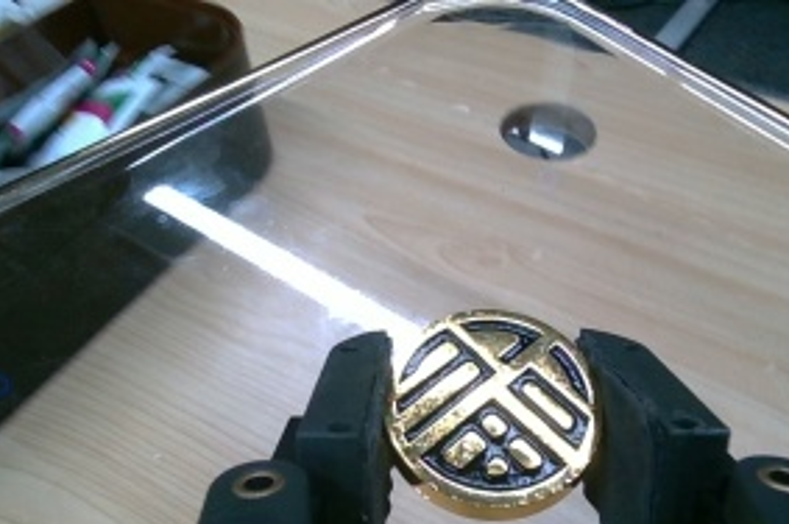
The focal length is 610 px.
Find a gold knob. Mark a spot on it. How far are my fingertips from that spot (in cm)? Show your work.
Where the fingertips would meet: pixel (479, 369), depth ≈ 11.2 cm
Gold knob: pixel (492, 408), depth ≈ 8.8 cm
Forward = object depth - fingertip depth = 8.8 - 11.2 = -2.4 cm
Right of the fingertips ≈ 0.0 cm
Down from the fingertips ≈ 0.4 cm
Straight-line distance = √(forward² + right² + down²) = √((-2.4)² + 0.0² + 0.4²) = 2.4 cm
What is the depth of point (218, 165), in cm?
29.3
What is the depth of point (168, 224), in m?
0.27
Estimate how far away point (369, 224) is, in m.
0.28
